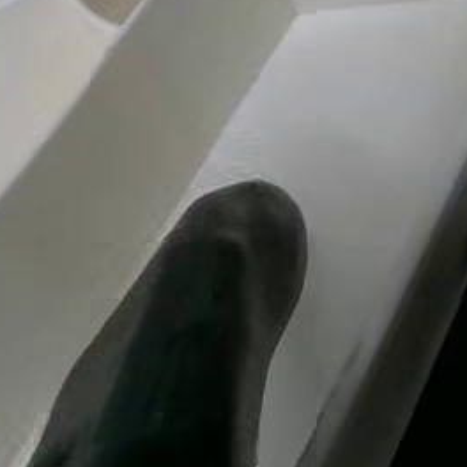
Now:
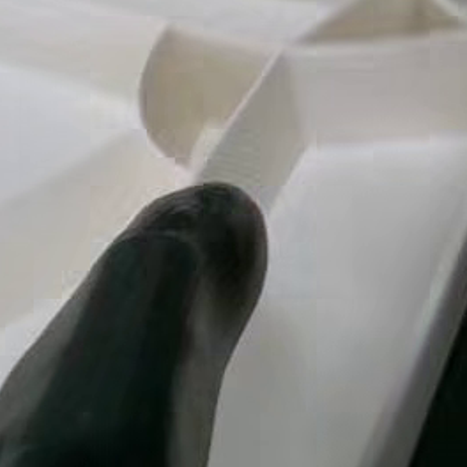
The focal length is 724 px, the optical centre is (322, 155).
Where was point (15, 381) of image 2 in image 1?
on the gripper
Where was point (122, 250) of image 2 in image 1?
on the gripper
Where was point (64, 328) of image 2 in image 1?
on the gripper
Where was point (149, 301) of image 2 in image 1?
on the gripper
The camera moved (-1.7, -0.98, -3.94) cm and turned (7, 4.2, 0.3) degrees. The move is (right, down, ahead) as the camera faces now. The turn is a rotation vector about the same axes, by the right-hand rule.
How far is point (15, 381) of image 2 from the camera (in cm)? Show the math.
Match in image 1: it moves with the camera, so can't triangulate
Estimated depth ≈ 6.3 cm
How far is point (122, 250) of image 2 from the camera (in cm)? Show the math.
Match in image 1: it moves with the camera, so can't triangulate
Estimated depth ≈ 7.3 cm
